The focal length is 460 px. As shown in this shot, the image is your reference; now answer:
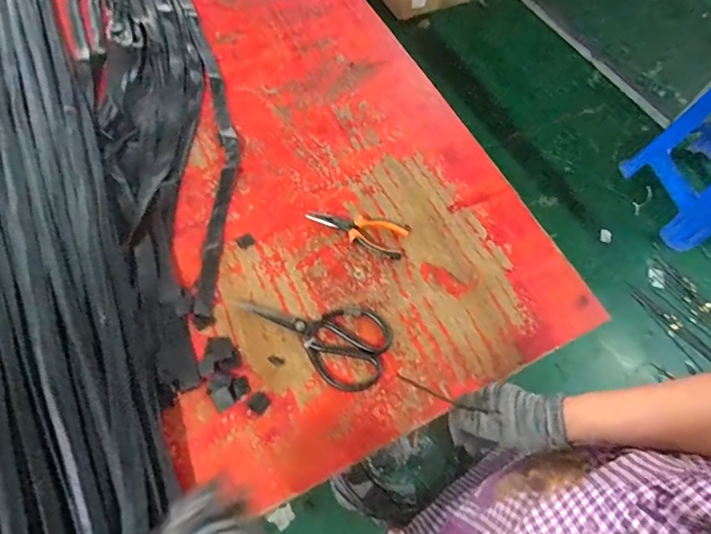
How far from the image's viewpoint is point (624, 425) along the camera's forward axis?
44.1 cm

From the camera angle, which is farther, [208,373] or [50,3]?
[50,3]

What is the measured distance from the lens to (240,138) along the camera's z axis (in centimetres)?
82.4

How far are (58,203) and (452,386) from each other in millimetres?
653

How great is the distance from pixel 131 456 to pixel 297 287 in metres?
0.295

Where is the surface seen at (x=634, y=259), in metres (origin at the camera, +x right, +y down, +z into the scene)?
(0.984, -0.029, 1.620)

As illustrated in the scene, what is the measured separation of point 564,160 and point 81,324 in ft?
5.849

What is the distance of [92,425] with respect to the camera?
57.6 cm

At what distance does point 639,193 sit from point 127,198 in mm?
1723

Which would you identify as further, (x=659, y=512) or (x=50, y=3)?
(x=50, y=3)

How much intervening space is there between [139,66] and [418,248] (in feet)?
2.112

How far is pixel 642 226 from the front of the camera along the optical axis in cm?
165.2

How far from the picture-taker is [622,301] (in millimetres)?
1575

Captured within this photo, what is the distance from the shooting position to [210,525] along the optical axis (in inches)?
15.47

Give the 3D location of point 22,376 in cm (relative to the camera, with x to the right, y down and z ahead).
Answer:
(-40.9, 13.2, 59.1)

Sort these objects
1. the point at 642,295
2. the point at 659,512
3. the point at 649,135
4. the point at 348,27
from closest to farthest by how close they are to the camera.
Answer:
the point at 659,512
the point at 348,27
the point at 642,295
the point at 649,135

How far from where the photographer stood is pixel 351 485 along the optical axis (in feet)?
4.210

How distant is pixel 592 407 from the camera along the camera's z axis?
463 millimetres

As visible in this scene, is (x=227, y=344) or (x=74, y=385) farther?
(x=227, y=344)

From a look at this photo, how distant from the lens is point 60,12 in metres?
0.965

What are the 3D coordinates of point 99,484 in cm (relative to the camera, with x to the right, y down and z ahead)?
(-28.7, 24.2, 54.9)

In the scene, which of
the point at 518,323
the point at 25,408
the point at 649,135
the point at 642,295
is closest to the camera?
the point at 25,408

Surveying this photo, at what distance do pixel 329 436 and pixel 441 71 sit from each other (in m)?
2.083
